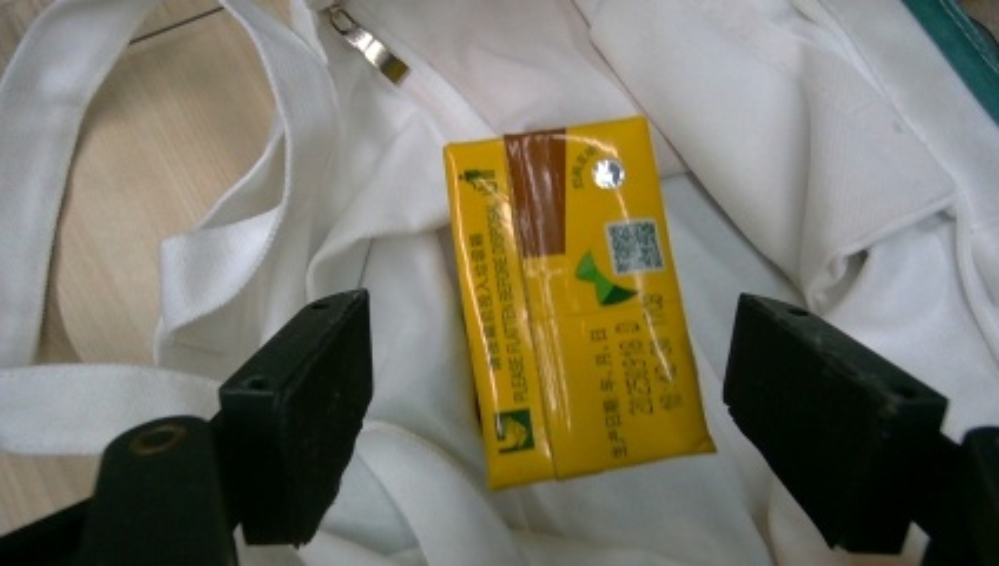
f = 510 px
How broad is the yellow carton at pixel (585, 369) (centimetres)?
3.8 centimetres, roughly.

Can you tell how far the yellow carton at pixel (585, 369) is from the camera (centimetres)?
That's 8.9 centimetres.

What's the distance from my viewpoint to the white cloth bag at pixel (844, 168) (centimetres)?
Its depth is about 16.3 centimetres.

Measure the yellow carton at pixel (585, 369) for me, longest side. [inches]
It's 2.4 inches long.

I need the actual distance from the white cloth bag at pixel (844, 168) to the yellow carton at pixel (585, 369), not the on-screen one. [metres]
About 0.132 metres apart.

